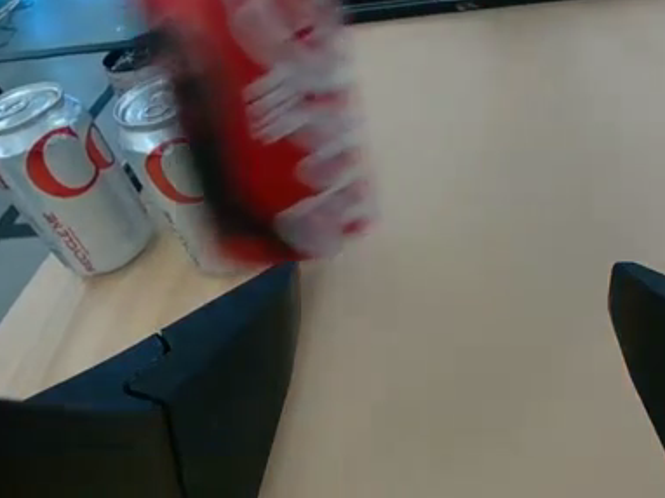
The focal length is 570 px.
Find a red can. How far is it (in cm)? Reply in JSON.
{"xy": [242, 16], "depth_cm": 17.9}
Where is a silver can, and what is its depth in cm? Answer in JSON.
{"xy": [152, 141], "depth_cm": 30.2}
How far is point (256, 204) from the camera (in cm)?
20.7
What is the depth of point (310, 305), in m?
0.411
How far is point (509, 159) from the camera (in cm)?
50.0
